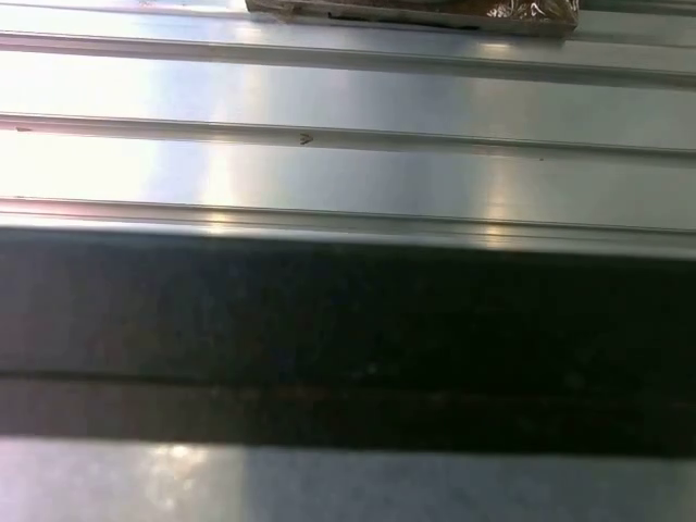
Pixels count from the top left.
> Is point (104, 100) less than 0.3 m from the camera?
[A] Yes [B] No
A
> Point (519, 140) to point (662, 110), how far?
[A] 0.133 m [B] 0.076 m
B
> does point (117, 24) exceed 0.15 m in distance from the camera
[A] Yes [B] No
A
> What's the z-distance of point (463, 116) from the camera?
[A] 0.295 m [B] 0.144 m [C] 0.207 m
C
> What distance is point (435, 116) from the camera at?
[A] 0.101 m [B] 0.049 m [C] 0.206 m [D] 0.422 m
C
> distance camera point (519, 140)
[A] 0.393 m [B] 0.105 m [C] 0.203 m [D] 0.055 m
C
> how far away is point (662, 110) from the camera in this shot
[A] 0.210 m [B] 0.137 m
A
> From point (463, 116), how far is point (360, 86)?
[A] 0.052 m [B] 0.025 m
A
